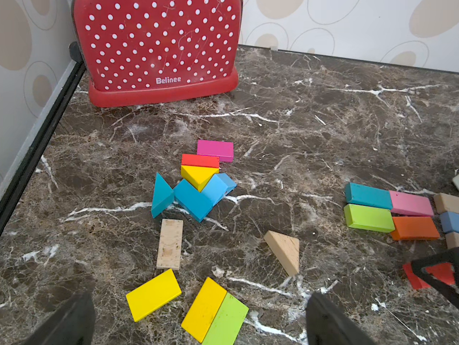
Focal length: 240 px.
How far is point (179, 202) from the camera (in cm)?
36.0
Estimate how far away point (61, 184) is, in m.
0.370
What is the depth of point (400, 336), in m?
0.293
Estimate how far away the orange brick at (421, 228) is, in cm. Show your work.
Real size ≈ 6.1 cm
Edges: (395, 228), (436, 228)
Apparent size = 436 - 395 = 41 px
Distance = focal length · real size / apparent size = 240 · 6.1 / 41 = 35.7 cm
